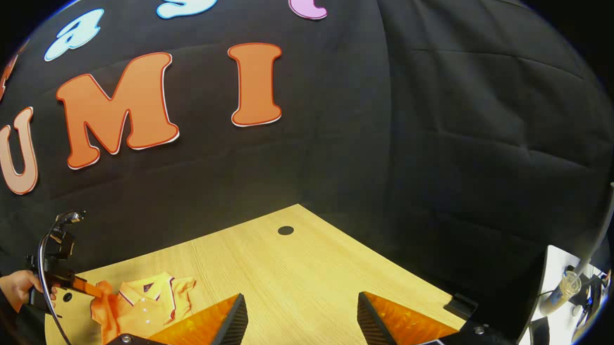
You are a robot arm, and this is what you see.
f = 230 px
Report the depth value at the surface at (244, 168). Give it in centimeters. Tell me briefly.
From where the picture was taken, the surface at (244, 168) is about 72 centimeters away.
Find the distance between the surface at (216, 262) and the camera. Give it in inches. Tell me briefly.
The estimated depth of the surface at (216, 262) from the camera is 22 inches.
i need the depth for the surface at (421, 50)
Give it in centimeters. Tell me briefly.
The distance between the lens and the surface at (421, 50) is 60 centimeters.
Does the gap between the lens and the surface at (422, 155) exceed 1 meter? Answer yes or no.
No.
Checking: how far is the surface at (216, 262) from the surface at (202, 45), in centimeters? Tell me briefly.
The straight-line distance between the surface at (216, 262) and the surface at (202, 45) is 72 centimeters.
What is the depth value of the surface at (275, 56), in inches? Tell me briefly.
The surface at (275, 56) lies at roughly 25 inches from the camera.
